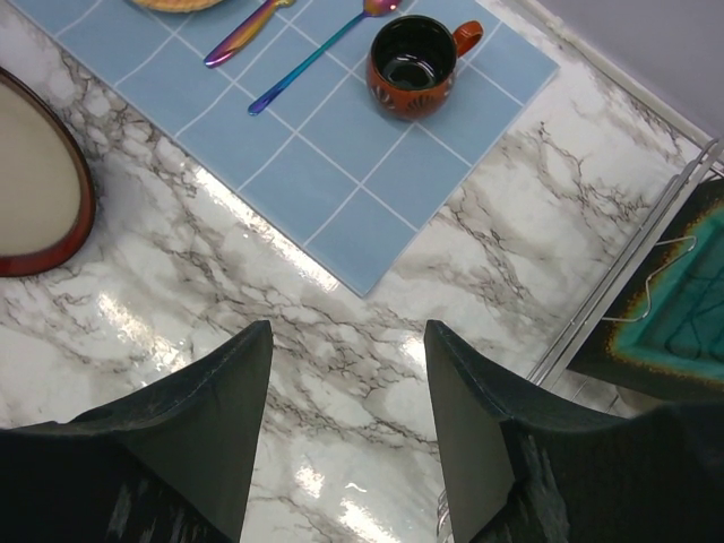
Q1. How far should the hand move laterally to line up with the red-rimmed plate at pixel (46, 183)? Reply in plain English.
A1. Around 26.3 cm to the left.

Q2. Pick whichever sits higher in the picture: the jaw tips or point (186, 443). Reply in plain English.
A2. The jaw tips are higher in the picture.

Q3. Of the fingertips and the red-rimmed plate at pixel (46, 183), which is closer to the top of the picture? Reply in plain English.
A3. The red-rimmed plate at pixel (46, 183) is nearer the top of the picture than the fingertips.

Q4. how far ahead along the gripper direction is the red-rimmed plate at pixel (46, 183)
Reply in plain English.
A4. Approximately 22.0 cm.

